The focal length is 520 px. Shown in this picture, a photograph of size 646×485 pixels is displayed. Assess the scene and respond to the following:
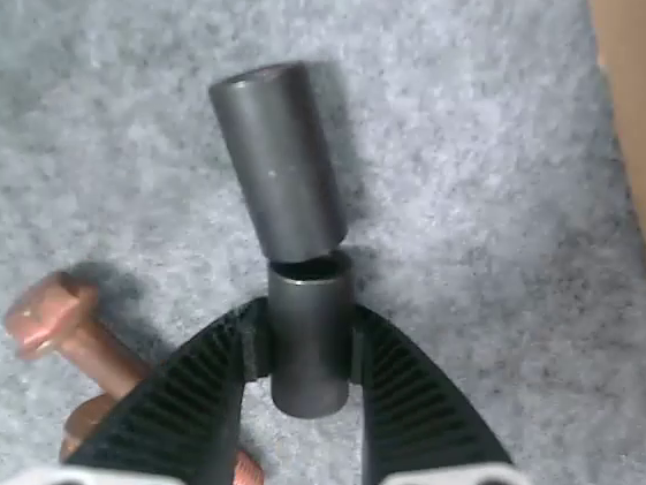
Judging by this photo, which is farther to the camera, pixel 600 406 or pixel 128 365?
pixel 600 406

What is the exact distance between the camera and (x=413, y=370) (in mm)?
101

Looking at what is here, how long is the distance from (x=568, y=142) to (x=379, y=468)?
0.245 ft

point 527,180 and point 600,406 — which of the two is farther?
point 600,406

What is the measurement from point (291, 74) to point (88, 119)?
0.04 meters

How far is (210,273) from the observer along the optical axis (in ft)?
0.38

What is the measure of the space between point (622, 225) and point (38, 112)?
0.410 ft

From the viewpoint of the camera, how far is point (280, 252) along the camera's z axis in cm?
9.9

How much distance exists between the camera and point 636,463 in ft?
0.48

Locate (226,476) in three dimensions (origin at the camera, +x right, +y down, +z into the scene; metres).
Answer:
(-0.017, 0.041, 0.092)

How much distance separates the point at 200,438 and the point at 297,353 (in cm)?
2.6

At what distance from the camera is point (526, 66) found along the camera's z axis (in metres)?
0.10

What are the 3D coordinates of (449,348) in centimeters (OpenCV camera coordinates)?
(3.1, 2.6, 12.7)

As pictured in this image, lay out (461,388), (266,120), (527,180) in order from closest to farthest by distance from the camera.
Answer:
(266,120) < (527,180) < (461,388)

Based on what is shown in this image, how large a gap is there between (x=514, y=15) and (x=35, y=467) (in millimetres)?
157

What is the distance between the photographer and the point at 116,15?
3.74 inches

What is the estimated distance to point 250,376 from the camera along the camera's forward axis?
107 mm

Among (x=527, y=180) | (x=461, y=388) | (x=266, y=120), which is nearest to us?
(x=266, y=120)

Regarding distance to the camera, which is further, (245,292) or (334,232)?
(245,292)

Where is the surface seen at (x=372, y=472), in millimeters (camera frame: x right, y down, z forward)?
(8, 36, 82)

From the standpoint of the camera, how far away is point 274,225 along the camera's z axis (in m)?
0.10

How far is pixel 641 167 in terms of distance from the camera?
4.07 inches
